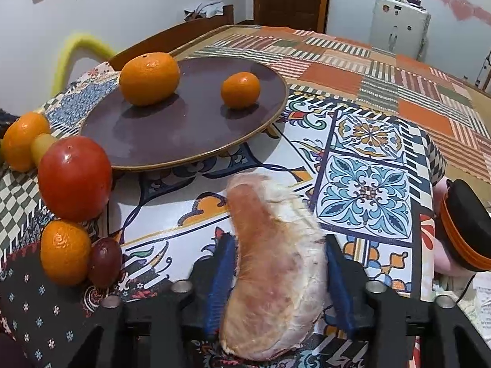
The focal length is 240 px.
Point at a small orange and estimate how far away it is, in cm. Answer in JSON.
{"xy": [241, 89], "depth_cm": 18.2}
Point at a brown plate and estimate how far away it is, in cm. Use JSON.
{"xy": [189, 126], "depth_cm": 18.7}
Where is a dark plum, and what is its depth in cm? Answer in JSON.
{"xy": [104, 261], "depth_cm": 9.7}
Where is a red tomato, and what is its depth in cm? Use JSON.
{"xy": [74, 177], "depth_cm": 9.0}
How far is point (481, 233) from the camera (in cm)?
22.0
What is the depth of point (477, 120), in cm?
63.2
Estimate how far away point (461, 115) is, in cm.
63.7
